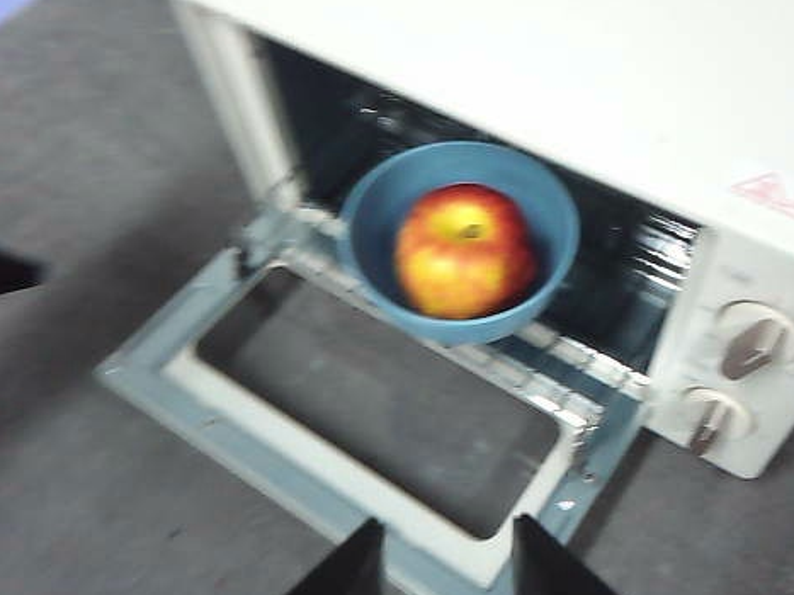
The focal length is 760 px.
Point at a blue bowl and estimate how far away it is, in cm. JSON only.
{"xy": [376, 206], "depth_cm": 41.6}
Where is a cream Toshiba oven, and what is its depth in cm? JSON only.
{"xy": [750, 121], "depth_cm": 32.0}
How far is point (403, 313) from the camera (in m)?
0.368
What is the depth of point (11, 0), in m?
0.729
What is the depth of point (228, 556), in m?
0.444
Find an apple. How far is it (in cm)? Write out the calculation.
Location: (463, 250)
Endpoints: (397, 272), (527, 231)
Size in pixels = √((527 - 397)² + (272 - 231)²) = 136 px
Real size ≈ 6.8 cm
Distance from the camera = focal length × real size / size in pixels = 760 × 6.8 / 136 = 38.0 cm
